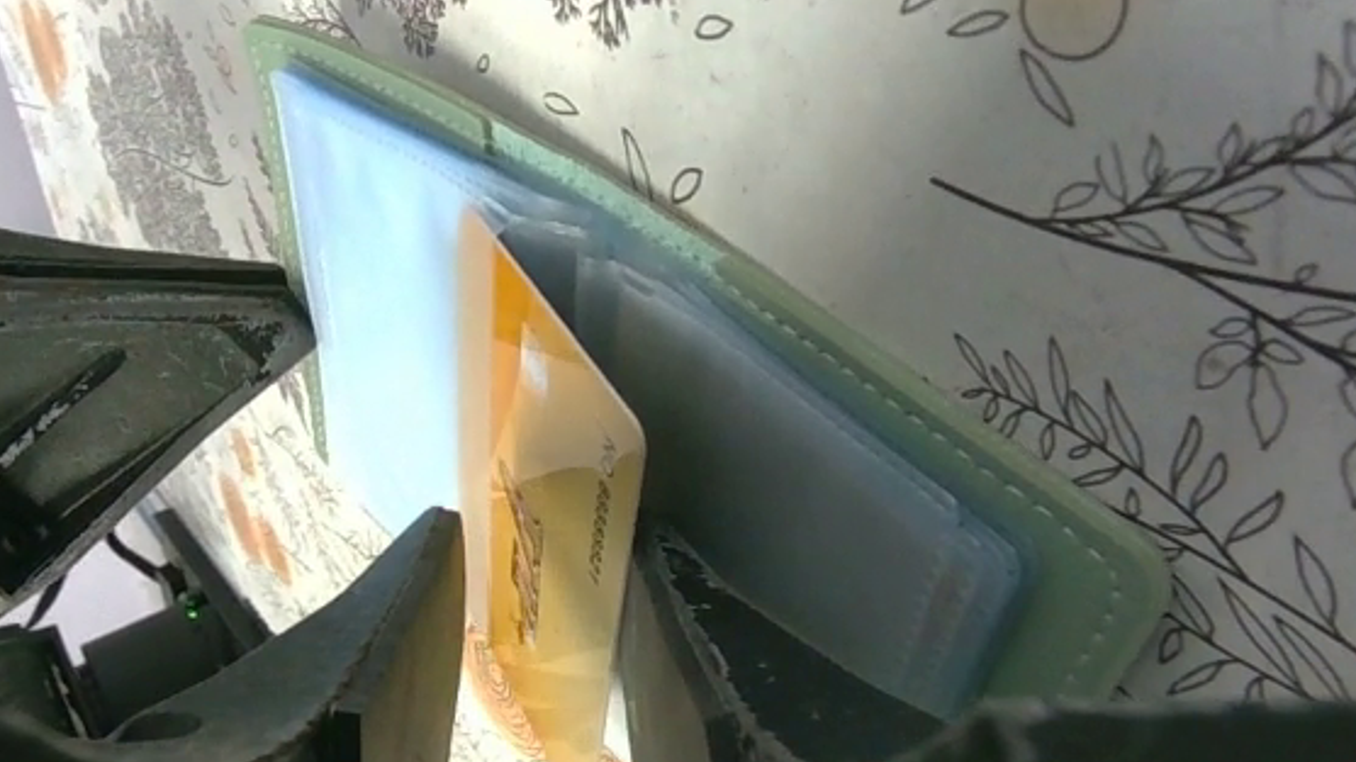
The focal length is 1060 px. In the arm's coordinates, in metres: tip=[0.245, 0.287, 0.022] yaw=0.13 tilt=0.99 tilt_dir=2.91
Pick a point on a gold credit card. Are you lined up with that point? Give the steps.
Gold credit card: at (551, 451)
Spot straight below the gripper: (554, 524)
Offset right in the image ≈ 0.000 m
Offset up in the image ≈ 0.012 m
Image right, in the arm's axes = (cos(yaw), sin(yaw)) = (cos(0.13), sin(0.13)) = (0.992, 0.130)
Image up, in the arm's axes = (-sin(yaw), cos(yaw)) = (-0.130, 0.992)
Move = offset right × image right + offset up × image up = 0.000 × (0.992, 0.130) + 0.012 × (-0.130, 0.992) = (-0.002, 0.012) m
New position = tip + move = (0.245, 0.287) + (-0.002, 0.012) = (0.243, 0.299) m
Length of the move = √((-0.002)² + 0.012²) = 0.012 m
Lined up (within 0.02 m)? 0.012 < 0.02, so yes
